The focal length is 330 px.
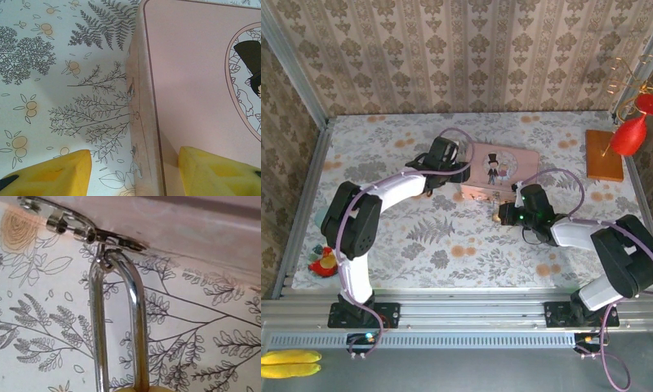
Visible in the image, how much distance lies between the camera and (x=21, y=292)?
0.629 ft

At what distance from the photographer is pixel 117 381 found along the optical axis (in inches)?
5.72

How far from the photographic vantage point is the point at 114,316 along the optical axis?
0.153 meters

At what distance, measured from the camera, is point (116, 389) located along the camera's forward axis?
14.5 centimetres

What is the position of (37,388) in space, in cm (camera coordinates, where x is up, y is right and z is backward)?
(-4.8, -4.7, -17.0)

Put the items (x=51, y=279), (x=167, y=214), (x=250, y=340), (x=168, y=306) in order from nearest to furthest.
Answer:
(x=167, y=214), (x=250, y=340), (x=168, y=306), (x=51, y=279)

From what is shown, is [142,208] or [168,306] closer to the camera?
[142,208]

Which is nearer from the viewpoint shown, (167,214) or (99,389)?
(167,214)

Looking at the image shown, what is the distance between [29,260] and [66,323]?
5.0 cm

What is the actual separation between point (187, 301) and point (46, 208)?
7.7cm

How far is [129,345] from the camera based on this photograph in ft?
0.477

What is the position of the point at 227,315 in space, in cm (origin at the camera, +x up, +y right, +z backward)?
(-0.8, 3.7, -12.5)

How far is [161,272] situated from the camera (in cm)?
14.4

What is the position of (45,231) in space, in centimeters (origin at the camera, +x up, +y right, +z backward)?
(3.6, -4.9, -19.1)

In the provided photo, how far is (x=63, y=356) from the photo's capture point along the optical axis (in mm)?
165

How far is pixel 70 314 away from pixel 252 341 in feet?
0.294

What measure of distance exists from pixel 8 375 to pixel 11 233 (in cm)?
8.7

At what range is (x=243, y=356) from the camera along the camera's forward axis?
0.119m

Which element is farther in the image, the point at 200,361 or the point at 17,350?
the point at 17,350

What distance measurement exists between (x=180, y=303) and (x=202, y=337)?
0.017 metres

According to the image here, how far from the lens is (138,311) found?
123 mm

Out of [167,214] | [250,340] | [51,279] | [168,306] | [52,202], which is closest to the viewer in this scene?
[167,214]
